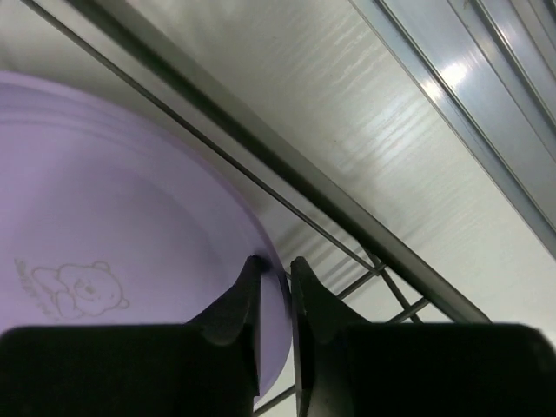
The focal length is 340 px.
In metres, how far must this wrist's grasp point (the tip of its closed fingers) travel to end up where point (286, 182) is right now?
0.04

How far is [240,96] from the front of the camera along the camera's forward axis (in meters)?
0.14

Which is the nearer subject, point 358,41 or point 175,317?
point 358,41

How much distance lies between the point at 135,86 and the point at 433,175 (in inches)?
5.40

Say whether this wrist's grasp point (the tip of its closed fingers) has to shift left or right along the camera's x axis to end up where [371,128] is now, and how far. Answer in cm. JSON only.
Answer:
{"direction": "right", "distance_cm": 4.1}

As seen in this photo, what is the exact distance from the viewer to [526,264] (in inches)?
7.78

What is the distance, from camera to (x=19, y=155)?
0.440 ft

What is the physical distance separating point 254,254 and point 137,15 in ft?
0.34

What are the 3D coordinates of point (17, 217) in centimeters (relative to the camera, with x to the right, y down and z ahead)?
(-11.7, 0.2, 14.9)

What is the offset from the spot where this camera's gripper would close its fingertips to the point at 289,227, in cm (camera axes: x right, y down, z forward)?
(0.5, -1.4, 2.4)

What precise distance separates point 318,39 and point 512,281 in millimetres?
181

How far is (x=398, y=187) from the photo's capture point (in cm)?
16.6

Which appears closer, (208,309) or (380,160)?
(208,309)

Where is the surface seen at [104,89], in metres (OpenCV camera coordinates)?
(-0.072, -0.049, 0.135)

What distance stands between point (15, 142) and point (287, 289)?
0.417 ft

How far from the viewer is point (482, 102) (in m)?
0.15

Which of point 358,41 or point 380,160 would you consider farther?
point 380,160

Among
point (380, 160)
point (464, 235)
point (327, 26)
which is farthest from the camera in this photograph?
point (464, 235)

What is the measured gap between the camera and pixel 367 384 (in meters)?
0.03

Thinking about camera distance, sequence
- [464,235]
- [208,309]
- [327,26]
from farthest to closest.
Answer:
1. [464,235]
2. [327,26]
3. [208,309]

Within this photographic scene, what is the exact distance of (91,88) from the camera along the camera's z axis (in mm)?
134

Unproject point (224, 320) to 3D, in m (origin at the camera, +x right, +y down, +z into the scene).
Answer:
(-0.014, 0.025, 0.080)

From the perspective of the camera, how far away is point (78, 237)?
155 mm

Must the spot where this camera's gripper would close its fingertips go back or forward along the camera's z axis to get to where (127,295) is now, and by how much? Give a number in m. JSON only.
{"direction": "forward", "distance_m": 0.022}

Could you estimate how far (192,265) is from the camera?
16.2 cm

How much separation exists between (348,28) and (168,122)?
81 millimetres

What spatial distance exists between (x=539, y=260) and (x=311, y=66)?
17.4cm
